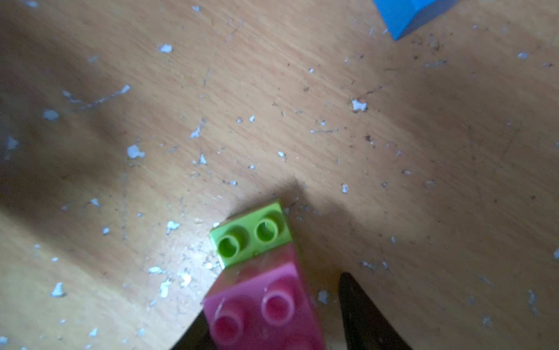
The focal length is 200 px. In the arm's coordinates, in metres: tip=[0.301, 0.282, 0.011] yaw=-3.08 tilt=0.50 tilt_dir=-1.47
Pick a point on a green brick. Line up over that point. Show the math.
Green brick: at (251, 233)
Going straight down, the gripper lands at: (283, 285)
Offset right in the image ≈ -0.013 m
Offset up in the image ≈ 0.026 m
Image right, in the arm's axes = (cos(yaw), sin(yaw)) = (cos(-3.08), sin(-3.08)) = (-0.998, -0.062)
Image up, in the arm's axes = (-sin(yaw), cos(yaw)) = (0.062, -0.998)
Move = offset right × image right + offset up × image up = -0.013 × (-0.998, -0.062) + 0.026 × (0.062, -0.998) = (0.015, -0.025) m
New position = tip + move = (0.301, 0.282) + (0.015, -0.025) = (0.316, 0.257) m
Distance to move = √(0.015² + (-0.025)²) = 0.029 m
Lined up before the move (within 0.02 m)? 0.029 ≥ 0.02, so no
